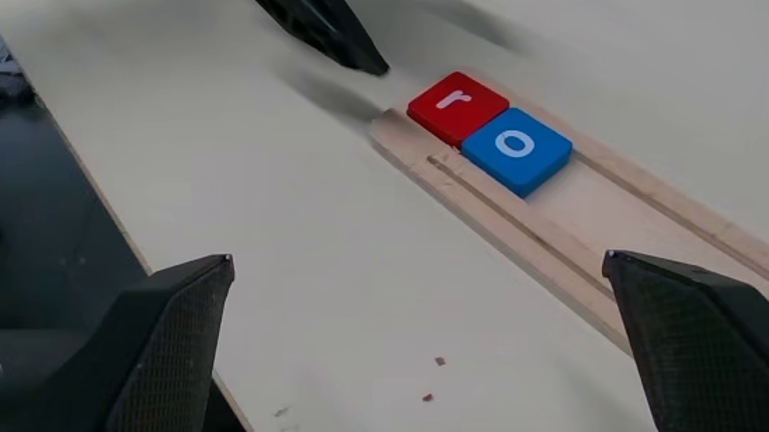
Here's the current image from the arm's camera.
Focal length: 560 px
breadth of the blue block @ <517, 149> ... 3.3 cm
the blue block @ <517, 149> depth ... 21.3 cm
